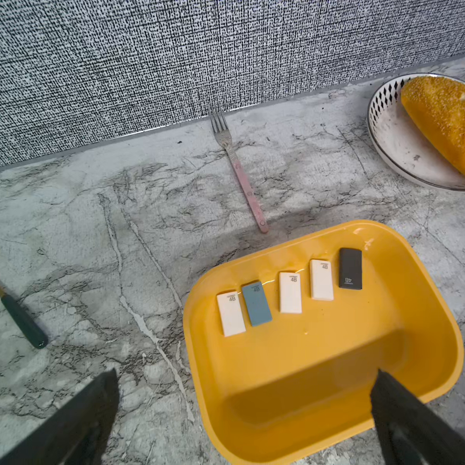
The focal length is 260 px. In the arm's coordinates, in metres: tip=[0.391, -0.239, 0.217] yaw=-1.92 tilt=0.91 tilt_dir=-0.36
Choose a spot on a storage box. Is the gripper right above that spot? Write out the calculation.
Storage box: at (322, 355)
Spot straight below the gripper: (236, 374)
Error right in the image ≈ 0.094 m
Error up in the image ≈ 0.017 m
Image right, in the arm's axes = (cos(yaw), sin(yaw)) = (cos(-1.92), sin(-1.92)) = (-0.342, -0.940)
Image up, in the arm's axes = (-sin(yaw), cos(yaw)) = (0.940, -0.342)
Move = error right · image right + error up · image up = 0.094 · (-0.342, -0.940) + 0.017 · (0.940, -0.342) = (-0.016, -0.094) m
Goal = tip + move = (0.391, -0.239) + (-0.016, -0.094) = (0.375, -0.333) m
Length of the move = √((-0.016)² + (-0.094)²) = 0.095 m
Lined up (within 0.02 m)? 0.095 ≥ 0.02, so no
